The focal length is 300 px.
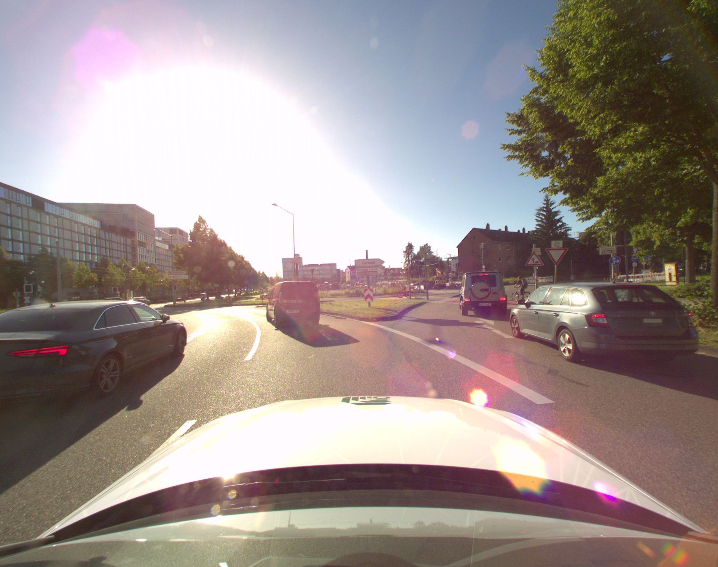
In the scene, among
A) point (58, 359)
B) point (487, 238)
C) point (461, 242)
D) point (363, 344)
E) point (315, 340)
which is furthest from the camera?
point (461, 242)

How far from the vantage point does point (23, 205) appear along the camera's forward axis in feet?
246

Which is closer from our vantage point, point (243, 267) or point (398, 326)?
point (398, 326)

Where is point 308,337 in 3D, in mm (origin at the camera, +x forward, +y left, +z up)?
(8657, 1457, -1548)

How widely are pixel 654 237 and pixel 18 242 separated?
373 ft

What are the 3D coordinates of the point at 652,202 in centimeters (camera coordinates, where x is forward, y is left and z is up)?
(1029, -1027, 278)

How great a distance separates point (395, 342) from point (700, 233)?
18393 mm

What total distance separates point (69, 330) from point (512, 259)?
248 ft

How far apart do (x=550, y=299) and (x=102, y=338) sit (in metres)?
8.06

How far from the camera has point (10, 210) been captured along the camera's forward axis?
71597 mm

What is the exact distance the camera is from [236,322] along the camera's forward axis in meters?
13.6

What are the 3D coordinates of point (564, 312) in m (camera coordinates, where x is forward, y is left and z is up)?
(5.42, -3.77, -0.52)

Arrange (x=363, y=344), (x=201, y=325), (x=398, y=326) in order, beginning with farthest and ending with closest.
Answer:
1. (x=201, y=325)
2. (x=398, y=326)
3. (x=363, y=344)

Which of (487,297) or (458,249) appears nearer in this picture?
(487,297)

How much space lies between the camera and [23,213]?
246ft

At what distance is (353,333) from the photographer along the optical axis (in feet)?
30.2

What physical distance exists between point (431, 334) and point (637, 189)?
8.63 metres

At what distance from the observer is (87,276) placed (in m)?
57.4

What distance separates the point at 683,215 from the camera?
10.0 m

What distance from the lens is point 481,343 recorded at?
7034 millimetres

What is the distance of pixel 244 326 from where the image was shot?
1169 centimetres

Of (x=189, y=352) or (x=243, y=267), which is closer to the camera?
(x=189, y=352)

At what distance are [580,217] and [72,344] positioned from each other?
49.2 feet
